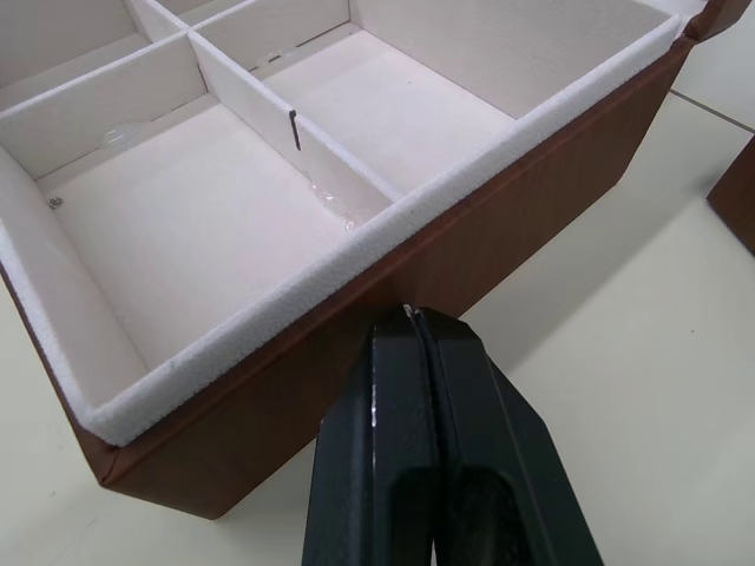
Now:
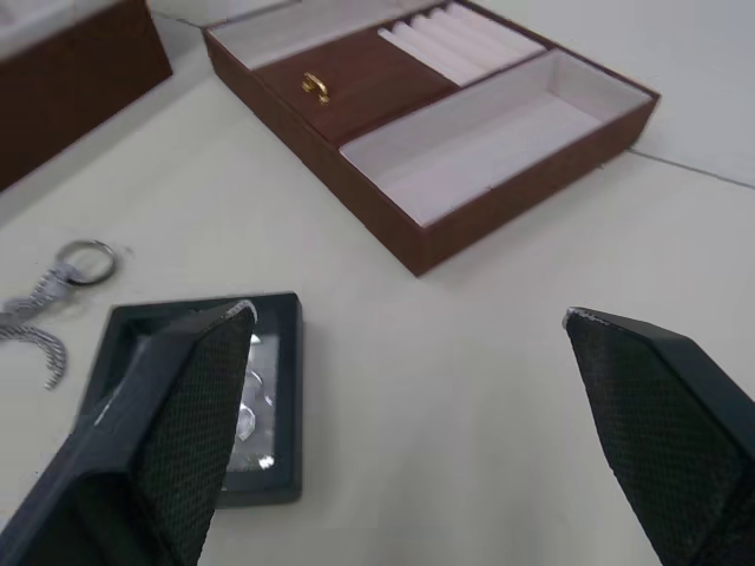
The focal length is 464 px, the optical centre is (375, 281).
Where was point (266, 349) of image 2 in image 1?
out of view
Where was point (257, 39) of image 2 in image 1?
out of view
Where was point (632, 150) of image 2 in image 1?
out of view
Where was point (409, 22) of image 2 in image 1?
out of view
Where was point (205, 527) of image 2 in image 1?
on the gripper
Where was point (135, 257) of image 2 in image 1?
out of view
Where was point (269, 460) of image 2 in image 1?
out of view
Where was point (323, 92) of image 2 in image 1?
out of view
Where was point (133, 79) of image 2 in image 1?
[586, 195]
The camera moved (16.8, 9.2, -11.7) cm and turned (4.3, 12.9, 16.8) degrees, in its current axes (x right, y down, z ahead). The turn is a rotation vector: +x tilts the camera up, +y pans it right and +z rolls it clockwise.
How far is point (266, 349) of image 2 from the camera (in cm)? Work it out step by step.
Same point in image 1: out of view, so can't triangulate
Depth by eye ≈ 16.7 cm
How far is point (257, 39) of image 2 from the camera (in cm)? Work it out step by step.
Same point in image 1: out of view, so can't triangulate
Depth by eye ≈ 29.2 cm
